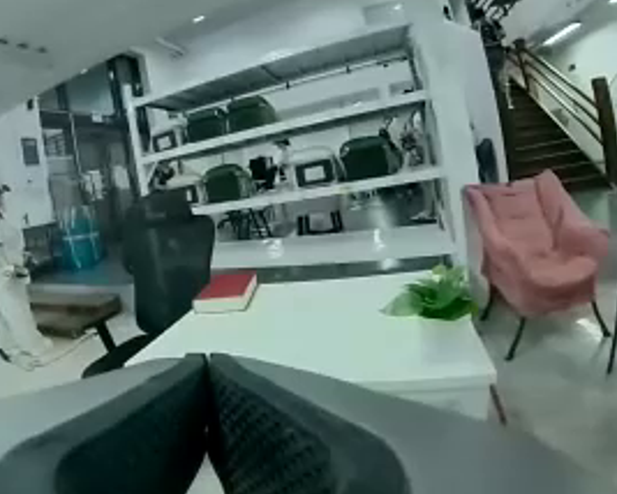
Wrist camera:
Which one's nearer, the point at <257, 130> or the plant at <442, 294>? The plant at <442, 294> is the nearer one.
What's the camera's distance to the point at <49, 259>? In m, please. Maybe 4.35 m.
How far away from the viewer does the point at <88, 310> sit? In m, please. I'd estimate 3.21 m.
